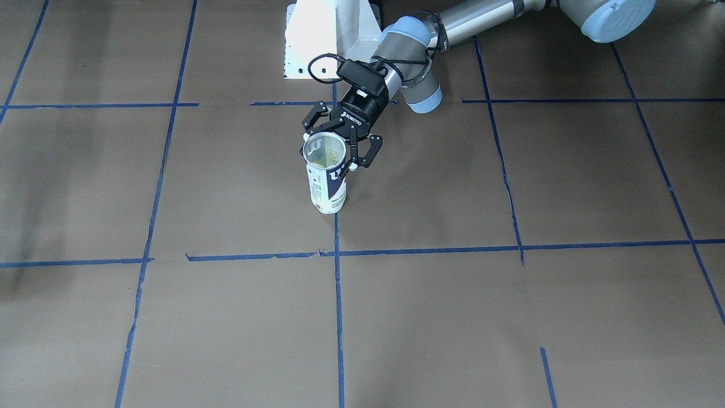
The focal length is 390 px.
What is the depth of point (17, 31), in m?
1.031
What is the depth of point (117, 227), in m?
0.840
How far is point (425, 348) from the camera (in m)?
0.762
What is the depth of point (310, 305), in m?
0.785
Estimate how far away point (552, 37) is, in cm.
112.7
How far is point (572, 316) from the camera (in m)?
0.802
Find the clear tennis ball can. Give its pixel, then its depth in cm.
(324, 152), 76.4 cm
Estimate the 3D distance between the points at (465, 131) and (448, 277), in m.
0.379
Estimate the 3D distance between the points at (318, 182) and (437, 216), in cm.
29.7
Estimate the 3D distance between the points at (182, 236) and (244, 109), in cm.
34.7
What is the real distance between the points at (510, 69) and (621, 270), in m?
0.580
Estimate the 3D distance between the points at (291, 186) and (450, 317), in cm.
44.6
